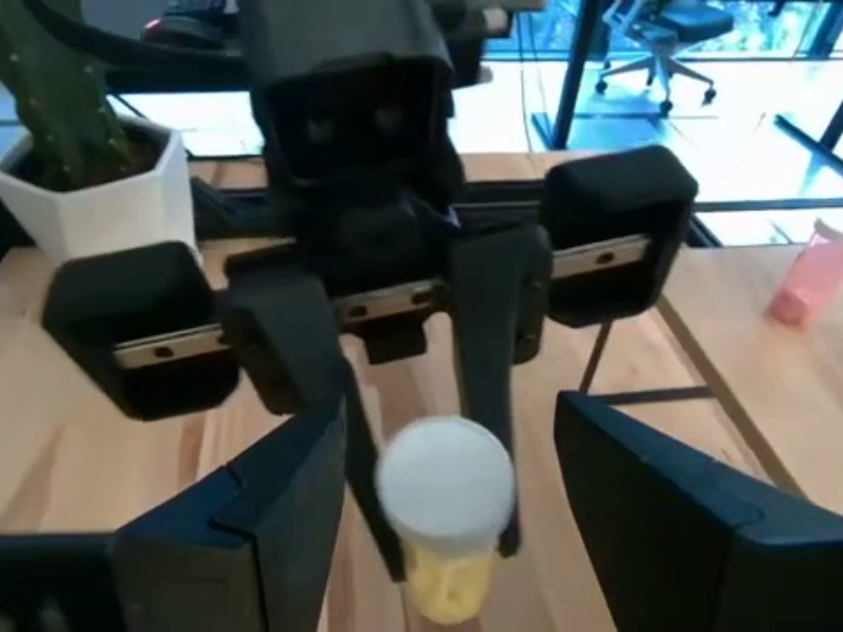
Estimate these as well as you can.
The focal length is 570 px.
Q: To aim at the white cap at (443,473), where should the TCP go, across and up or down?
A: left 0cm and down 1cm
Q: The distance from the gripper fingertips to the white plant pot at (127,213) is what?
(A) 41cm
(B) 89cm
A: A
